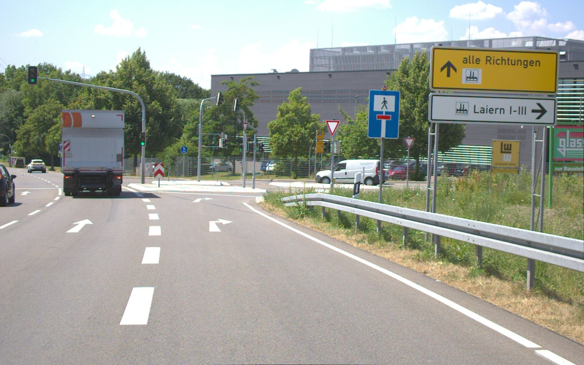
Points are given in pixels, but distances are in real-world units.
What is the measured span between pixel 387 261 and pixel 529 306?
538cm

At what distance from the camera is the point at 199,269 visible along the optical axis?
14860 millimetres

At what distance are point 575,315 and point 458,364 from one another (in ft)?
9.28

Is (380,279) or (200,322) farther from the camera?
(380,279)

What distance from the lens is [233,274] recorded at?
1419cm

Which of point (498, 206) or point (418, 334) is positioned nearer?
point (418, 334)

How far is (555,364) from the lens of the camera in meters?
7.98

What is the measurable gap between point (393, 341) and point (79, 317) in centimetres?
328

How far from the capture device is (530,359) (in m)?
8.28

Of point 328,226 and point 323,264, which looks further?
point 328,226

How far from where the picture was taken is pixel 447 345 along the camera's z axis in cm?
865

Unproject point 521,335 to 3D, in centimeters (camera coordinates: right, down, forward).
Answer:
(207, 139, 930)

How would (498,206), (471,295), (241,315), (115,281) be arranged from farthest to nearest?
(498,206)
(115,281)
(471,295)
(241,315)

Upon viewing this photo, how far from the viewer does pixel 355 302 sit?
451 inches

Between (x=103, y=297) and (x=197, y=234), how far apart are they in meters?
9.93

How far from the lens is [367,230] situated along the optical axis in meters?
21.6

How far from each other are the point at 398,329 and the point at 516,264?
4.76m

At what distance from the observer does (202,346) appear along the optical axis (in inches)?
342

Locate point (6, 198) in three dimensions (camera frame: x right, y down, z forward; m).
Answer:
(-9.24, 0.63, 33.93)

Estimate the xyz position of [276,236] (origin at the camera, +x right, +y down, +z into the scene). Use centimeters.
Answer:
(-28, 117, 2145)

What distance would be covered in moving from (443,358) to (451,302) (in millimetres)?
3286

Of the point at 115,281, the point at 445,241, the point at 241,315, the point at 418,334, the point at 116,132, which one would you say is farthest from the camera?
the point at 116,132

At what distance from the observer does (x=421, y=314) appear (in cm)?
1056
